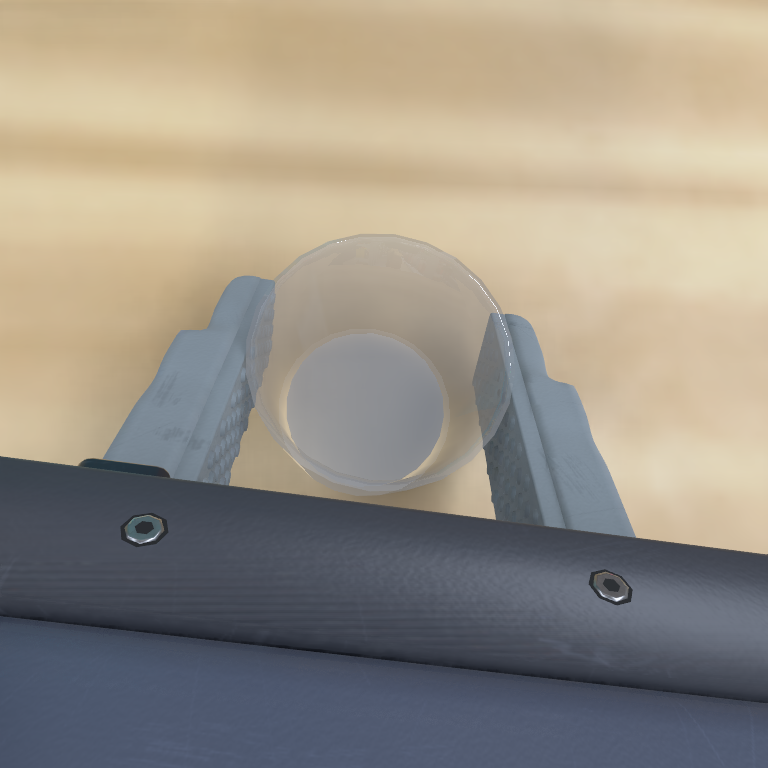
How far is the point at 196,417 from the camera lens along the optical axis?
0.351 feet

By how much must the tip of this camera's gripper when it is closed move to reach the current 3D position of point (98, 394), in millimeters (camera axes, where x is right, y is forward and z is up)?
(-70, 4, -15)

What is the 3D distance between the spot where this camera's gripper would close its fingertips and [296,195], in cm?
5.2

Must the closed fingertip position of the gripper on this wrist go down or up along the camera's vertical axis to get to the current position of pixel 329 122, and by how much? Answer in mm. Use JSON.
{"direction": "up", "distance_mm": 64}

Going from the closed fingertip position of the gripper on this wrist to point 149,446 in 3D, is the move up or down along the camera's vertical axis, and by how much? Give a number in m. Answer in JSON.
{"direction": "down", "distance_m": 0.022}

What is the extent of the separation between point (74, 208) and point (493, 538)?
0.511 ft

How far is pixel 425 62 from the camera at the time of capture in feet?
0.668

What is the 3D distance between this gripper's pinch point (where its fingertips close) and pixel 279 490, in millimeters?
46

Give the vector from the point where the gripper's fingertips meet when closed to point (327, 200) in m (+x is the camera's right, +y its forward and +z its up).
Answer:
(-0.014, 0.025, 0.039)

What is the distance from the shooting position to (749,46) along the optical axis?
0.217 m

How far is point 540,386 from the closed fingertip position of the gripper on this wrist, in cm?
4.8

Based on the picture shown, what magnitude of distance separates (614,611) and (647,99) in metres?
0.187

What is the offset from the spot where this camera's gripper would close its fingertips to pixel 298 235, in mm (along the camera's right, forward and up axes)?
(-22, 21, 28)

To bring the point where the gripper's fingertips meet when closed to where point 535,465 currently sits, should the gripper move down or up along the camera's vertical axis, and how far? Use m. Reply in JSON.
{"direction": "down", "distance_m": 0.026}

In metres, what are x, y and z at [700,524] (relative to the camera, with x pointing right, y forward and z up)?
(0.083, 0.174, -0.037)

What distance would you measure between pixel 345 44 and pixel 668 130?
0.103 metres

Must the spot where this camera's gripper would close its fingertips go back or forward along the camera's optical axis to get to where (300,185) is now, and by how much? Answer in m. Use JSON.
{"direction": "forward", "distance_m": 0.025}

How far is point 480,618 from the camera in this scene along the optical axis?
6.7 cm

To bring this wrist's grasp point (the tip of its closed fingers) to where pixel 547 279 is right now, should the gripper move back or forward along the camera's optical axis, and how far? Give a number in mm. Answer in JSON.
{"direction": "forward", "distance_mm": 25}

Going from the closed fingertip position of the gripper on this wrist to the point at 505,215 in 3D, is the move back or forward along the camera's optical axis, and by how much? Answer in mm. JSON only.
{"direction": "forward", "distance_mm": 29}
